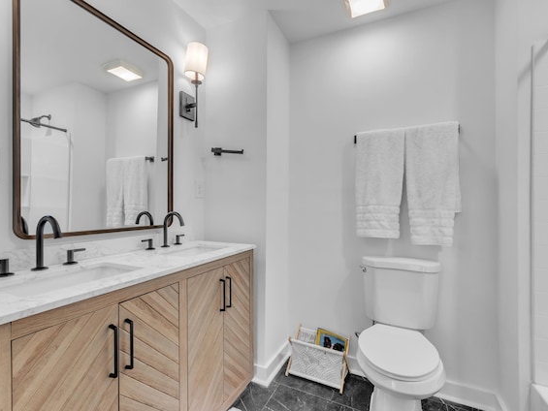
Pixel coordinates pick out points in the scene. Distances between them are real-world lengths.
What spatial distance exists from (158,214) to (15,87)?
898mm

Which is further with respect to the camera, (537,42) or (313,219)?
(313,219)

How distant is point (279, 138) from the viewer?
2083 mm

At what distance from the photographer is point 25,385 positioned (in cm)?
69

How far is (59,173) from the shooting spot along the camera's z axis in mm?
1241

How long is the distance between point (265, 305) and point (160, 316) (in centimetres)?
90

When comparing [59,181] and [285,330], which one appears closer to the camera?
[59,181]

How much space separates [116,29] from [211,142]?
2.79 ft

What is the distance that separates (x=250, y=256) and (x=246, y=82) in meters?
1.19

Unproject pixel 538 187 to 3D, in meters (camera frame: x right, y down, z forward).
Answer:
(1.23, -0.08, 1.38)

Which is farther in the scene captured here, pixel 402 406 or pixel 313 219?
pixel 313 219

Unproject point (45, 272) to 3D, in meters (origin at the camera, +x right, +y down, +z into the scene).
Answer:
(-0.89, 0.26, 1.05)

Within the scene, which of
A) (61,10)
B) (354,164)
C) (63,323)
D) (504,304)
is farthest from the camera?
(354,164)

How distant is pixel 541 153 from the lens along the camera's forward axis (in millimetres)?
1373

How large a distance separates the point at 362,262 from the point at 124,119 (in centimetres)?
170

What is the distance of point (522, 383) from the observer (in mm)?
1396

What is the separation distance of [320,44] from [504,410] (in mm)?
2539

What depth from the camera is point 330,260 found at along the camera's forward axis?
2.11 meters

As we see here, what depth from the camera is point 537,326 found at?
1374mm

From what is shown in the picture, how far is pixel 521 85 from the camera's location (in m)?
1.42

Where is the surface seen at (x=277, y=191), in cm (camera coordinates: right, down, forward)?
(2, -10, 206)

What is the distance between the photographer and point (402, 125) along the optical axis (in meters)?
1.91

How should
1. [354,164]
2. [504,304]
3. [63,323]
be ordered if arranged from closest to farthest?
1. [63,323]
2. [504,304]
3. [354,164]
